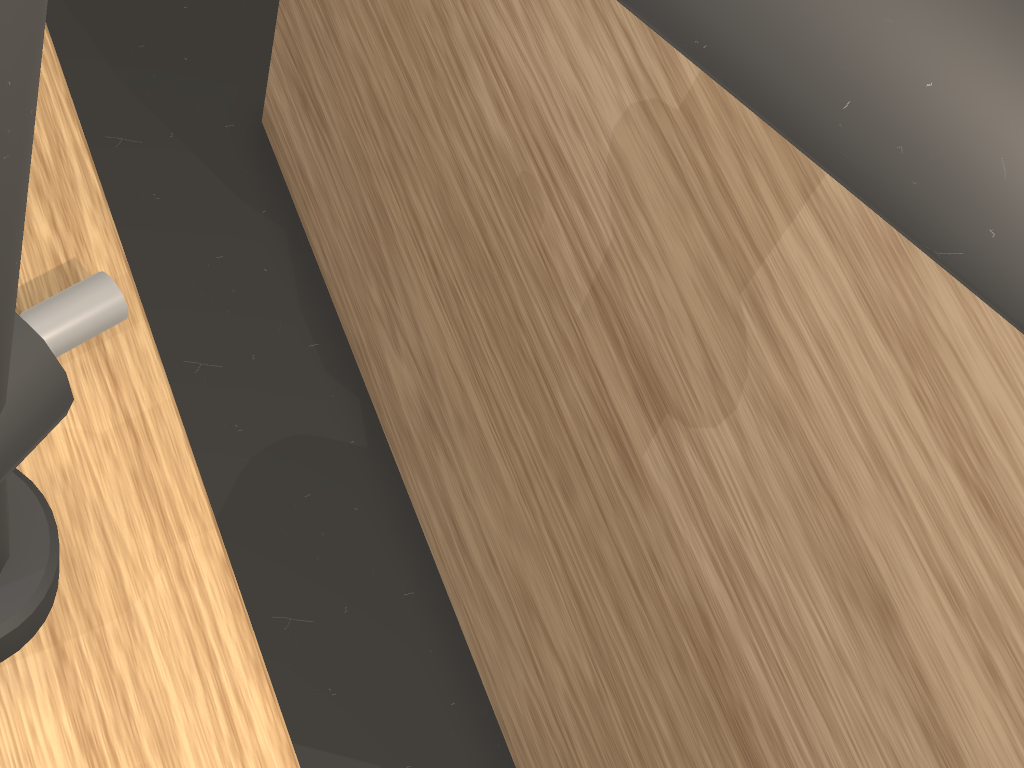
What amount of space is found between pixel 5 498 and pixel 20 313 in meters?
0.154

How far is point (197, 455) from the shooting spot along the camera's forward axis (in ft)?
5.245

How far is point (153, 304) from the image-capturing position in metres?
1.666

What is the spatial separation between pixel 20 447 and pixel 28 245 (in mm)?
250

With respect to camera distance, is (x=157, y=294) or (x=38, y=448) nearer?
(x=38, y=448)

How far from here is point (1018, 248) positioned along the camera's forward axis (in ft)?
1.127

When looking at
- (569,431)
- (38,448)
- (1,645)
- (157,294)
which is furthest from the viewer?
(157,294)

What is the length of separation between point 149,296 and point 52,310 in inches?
30.97

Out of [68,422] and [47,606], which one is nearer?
[47,606]

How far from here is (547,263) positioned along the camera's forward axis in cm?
121.8

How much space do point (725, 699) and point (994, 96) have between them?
82.2 centimetres

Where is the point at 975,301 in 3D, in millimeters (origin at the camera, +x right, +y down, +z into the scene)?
(198, -35, 794)

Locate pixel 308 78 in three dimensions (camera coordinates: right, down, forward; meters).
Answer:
(-0.178, -0.267, 1.620)

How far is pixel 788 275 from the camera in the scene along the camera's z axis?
0.934m

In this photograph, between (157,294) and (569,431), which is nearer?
(569,431)

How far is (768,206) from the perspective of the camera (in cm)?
93.7

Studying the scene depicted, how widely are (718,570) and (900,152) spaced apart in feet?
2.502

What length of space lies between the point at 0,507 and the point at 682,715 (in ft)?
1.799

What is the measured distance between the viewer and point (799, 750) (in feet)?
3.413

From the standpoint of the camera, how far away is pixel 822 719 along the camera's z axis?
1007 mm

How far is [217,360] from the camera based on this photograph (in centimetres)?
165.0

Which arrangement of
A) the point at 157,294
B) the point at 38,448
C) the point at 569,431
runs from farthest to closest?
1. the point at 157,294
2. the point at 569,431
3. the point at 38,448

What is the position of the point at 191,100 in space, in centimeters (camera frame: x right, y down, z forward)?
(-30.9, -27.3, 178.9)
